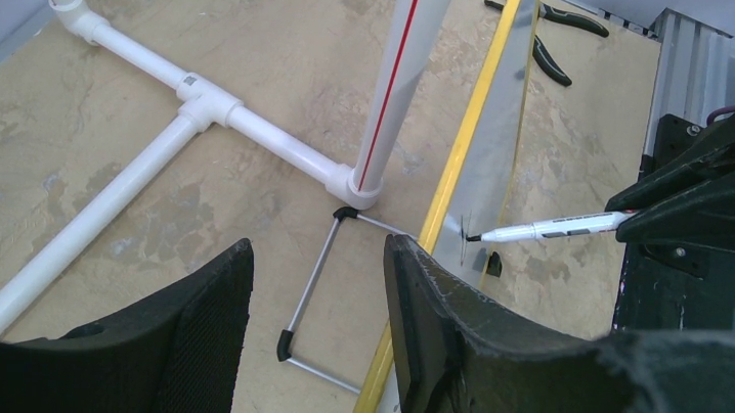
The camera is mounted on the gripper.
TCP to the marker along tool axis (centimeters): 5
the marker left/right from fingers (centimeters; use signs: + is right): 14
